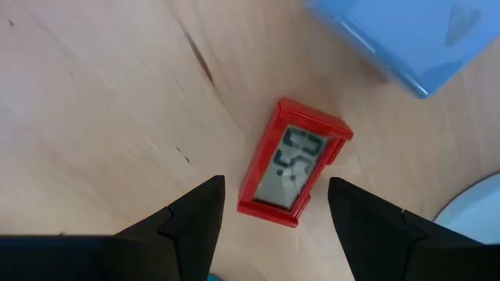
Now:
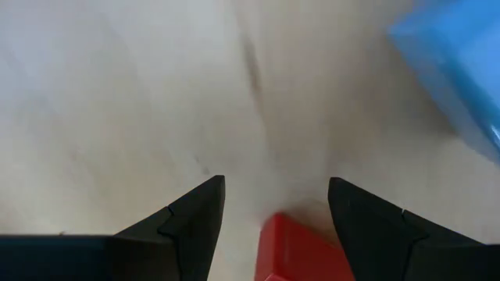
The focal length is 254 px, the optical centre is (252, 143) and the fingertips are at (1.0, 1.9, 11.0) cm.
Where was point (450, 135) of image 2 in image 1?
[381, 82]
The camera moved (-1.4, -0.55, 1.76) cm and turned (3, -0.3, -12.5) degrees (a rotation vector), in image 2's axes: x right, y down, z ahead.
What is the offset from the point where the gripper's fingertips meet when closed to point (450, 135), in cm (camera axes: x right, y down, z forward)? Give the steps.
In image 1: (381, 82)
Lens distortion: small
Without the rotation = (381, 82) rotated by (-3, 0.3, 12.5) degrees = (390, 125)
Shift in x = 390 − 450 = -60 px
Pixels from centre = 390 − 252 = 138 px
Depth = (focal length × move right − pixels from centre × move ahead) / shift = (254 × (-1.4) − 138 × 1.76) / (-60) = (-355.6 − 242.88) / (-60) = -598.48 / (-60) = 10.0 cm
Right of the camera = (x − centre x) × depth / focal length = (450 − 252) × 10.0 / 254 = 7.8 cm
Down from the camera = (y − centre y) × depth / focal length = (135 − 143) × 10.0 / 254 = -0.3 cm
Offset = (right, down, depth) − fingertips = (7.8, -0.3, 10.0) − (1.0, 1.9, 11.0) = (6.8, -2.2, -1.0) cm
Is that point where the fingertips would close? no
